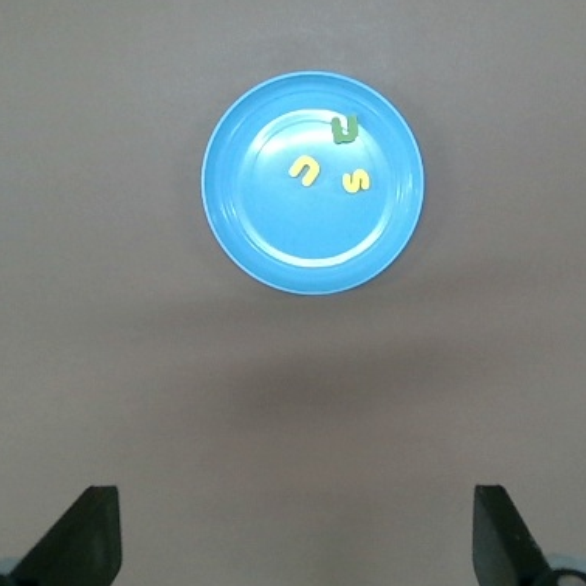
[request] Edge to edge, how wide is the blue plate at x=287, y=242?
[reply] I'd put it at 197 mm.
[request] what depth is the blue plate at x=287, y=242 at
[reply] I'd estimate 558 mm.
